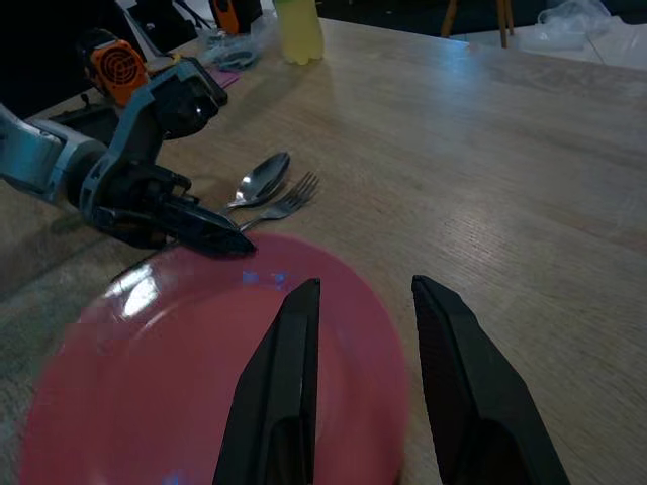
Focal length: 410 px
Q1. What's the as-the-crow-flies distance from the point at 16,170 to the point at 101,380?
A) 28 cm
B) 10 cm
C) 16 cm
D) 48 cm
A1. C

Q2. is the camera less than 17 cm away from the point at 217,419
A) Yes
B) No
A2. B

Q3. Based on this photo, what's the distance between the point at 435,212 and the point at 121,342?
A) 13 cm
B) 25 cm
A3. B

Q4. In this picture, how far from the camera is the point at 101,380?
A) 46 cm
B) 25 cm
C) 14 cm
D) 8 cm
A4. B

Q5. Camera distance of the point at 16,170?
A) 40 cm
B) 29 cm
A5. B

